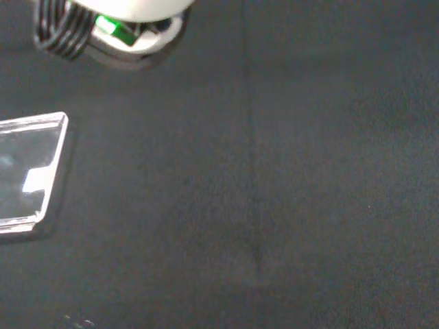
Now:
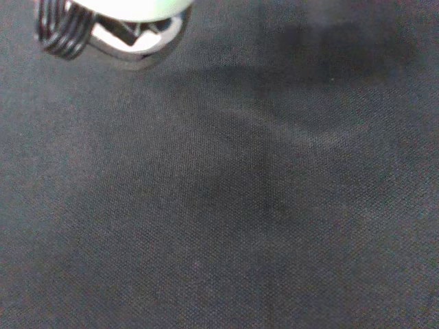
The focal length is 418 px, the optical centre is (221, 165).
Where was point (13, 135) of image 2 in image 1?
[108, 237]
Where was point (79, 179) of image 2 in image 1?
[152, 264]
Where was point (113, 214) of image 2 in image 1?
[175, 285]
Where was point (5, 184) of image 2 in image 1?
[107, 268]
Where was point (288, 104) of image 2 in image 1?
[273, 213]
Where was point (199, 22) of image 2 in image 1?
[217, 160]
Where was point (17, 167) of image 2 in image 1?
[113, 257]
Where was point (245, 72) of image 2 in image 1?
[247, 193]
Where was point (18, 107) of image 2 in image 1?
[108, 218]
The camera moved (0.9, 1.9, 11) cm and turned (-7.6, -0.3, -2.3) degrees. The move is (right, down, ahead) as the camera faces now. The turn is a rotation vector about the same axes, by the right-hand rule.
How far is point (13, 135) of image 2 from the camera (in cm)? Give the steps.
In image 1: (108, 237)
Lens distortion: small
Without the rotation = (108, 237) rotated by (7.6, 0.3, 2.3) degrees = (110, 176)
Parallax in x = 110 − 13 = 97 px
Pixels from centre = 110 − 221 = -111 px
Depth = (focal length × move right − pixels from centre × move ahead) / parallax = (418 × 0.9 − (-111) × 11) / 97 = (376.2 − (-1221)) / 97 = 1597.2 / 97 = 16.5 cm
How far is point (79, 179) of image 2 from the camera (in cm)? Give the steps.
In image 1: (152, 264)
Lens distortion: small
Without the rotation = (152, 264) rotated by (7.6, 0.3, 2.3) degrees = (153, 204)
Parallax in x = 153 − 79 = 74 px
Pixels from centre = 153 − 221 = -68 px
Depth = (focal length × move right − pixels from centre × move ahead) / parallax = (418 × 0.9 − (-68) × 11) / 74 = (376.2 − (-748)) / 74 = 1124.2 / 74 = 15.2 cm
